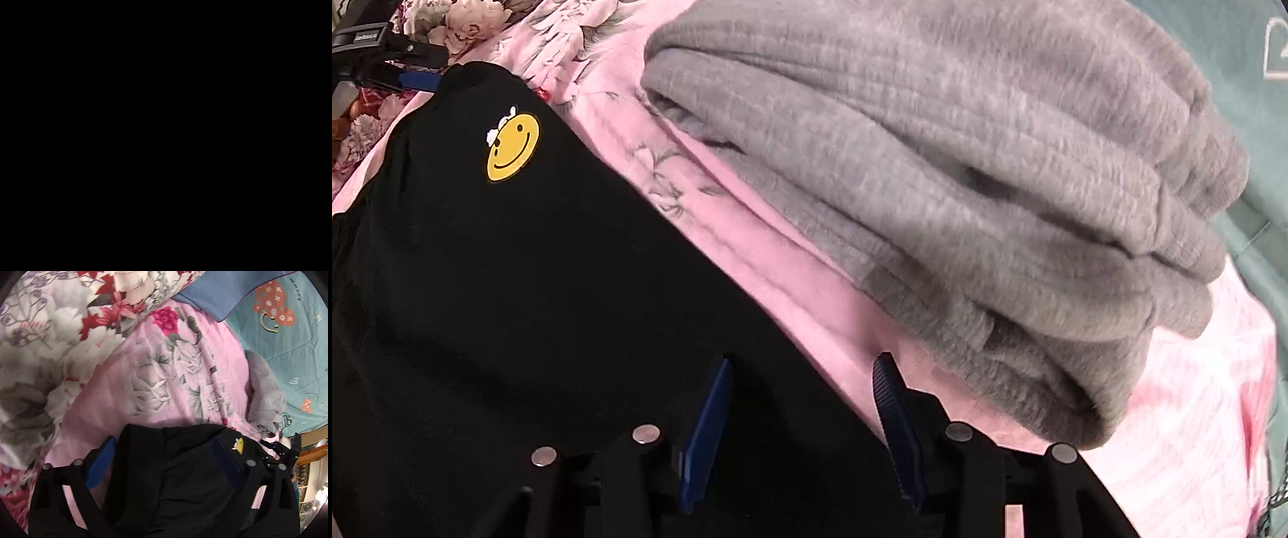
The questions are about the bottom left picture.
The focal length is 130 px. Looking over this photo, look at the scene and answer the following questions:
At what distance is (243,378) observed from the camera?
0.906 ft

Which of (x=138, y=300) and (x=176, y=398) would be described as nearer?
(x=138, y=300)

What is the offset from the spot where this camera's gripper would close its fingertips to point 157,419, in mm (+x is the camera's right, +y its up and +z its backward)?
(-7, 16, -8)

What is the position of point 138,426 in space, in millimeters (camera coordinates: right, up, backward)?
(-25, -24, -121)

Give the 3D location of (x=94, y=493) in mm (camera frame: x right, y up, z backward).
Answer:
(-67, -88, -85)

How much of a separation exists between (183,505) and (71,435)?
0.149m

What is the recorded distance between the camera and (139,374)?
0.135 m

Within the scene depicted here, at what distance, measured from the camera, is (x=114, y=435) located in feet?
0.365

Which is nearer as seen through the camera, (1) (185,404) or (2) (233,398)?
(1) (185,404)

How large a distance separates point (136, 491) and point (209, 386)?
179mm

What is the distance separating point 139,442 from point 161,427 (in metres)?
0.034

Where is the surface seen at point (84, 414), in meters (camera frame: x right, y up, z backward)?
(-0.073, -0.011, -0.100)

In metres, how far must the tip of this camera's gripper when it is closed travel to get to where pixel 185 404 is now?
0.053

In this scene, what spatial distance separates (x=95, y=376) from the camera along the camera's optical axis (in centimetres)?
11.4

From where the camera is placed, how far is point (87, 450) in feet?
0.307

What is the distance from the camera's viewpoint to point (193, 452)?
0.451 feet

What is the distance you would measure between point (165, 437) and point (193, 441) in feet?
0.126

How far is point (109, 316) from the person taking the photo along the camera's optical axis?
59 millimetres

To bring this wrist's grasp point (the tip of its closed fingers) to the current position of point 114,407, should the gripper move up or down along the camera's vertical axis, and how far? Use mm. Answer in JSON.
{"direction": "up", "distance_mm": 29}

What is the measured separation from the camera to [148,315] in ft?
0.521

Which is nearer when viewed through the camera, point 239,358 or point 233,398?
point 233,398

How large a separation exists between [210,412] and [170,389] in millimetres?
82

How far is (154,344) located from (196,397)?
0.305 ft

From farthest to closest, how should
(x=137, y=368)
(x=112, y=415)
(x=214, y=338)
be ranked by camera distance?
(x=214, y=338)
(x=137, y=368)
(x=112, y=415)

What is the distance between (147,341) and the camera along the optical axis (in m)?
0.148

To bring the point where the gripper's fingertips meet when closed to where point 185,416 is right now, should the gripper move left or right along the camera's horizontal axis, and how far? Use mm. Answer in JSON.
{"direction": "right", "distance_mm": 28}

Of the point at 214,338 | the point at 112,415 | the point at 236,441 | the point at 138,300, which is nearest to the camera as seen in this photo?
the point at 138,300
